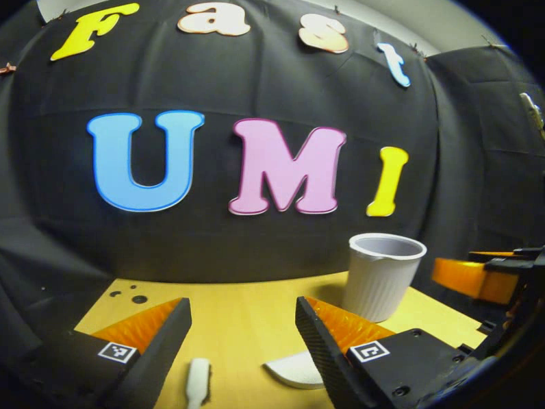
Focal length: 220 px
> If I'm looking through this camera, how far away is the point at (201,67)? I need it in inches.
16.5in.
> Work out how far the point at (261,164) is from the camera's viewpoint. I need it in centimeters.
54.5cm.
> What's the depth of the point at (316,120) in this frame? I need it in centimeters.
55.8cm.
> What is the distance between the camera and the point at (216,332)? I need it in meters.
0.399m.
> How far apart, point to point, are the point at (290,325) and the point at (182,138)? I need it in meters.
0.565m.
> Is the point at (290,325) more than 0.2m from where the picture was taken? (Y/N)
Y.
